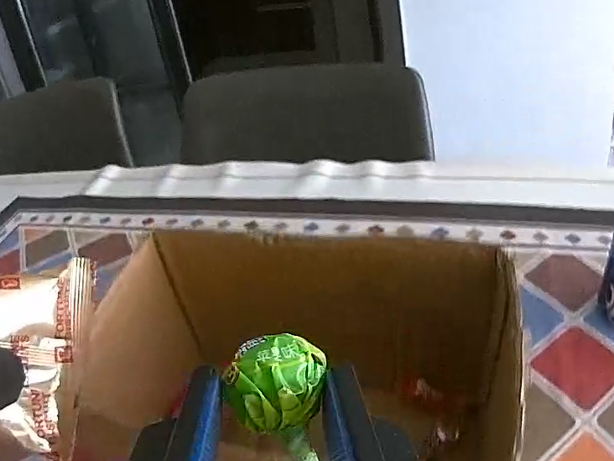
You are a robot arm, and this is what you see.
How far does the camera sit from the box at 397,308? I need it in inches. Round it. The depth is 12in.
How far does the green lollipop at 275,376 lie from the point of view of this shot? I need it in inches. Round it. Close to 4in.
